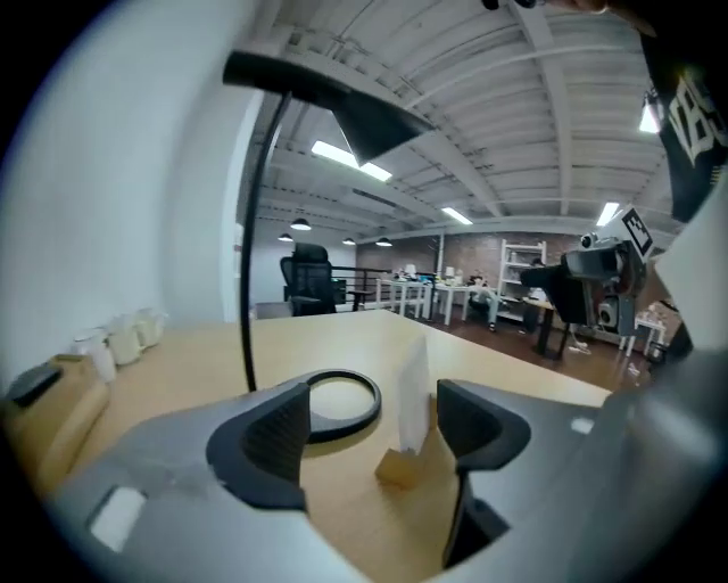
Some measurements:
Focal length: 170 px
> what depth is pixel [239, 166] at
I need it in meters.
0.850 meters
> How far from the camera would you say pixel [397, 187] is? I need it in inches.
139.9 inches
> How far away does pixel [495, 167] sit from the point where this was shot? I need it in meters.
2.108 meters
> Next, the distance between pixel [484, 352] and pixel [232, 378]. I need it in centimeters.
60.2 centimeters
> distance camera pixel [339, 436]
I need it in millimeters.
178 millimeters
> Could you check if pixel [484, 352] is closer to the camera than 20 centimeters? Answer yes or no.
no
